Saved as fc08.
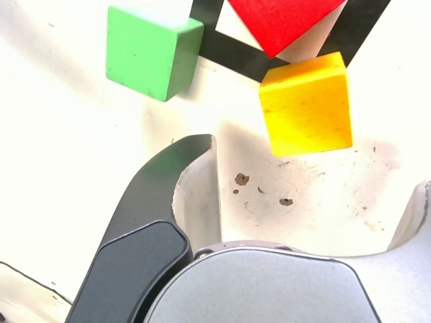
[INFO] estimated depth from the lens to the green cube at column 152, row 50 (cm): 13.7
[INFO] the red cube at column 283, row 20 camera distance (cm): 11.1
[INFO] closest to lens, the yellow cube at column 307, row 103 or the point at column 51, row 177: yellow cube at column 307, row 103
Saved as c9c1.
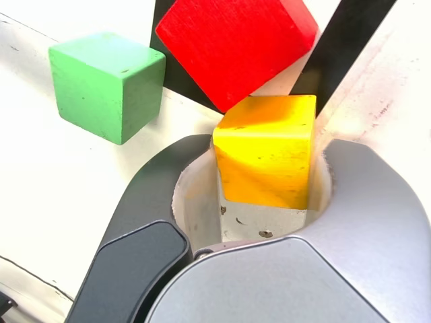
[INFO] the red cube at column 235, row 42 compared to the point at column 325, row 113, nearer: red cube at column 235, row 42
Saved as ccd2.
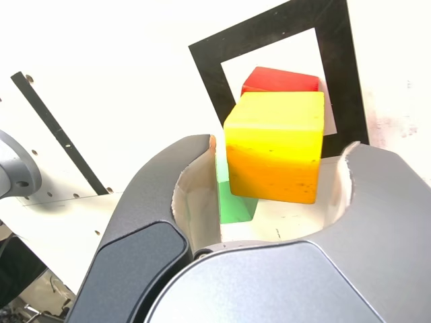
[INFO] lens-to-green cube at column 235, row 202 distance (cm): 19.2
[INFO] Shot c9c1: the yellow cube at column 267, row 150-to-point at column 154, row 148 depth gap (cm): 8.2
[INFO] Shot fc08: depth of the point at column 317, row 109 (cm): 12.6
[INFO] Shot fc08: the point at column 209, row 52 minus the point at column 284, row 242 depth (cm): -6.9
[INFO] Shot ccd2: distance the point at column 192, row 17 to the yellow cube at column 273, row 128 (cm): 11.0
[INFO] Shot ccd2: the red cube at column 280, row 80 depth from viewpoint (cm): 15.3
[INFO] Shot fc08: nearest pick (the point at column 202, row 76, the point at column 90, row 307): point at column 90, row 307
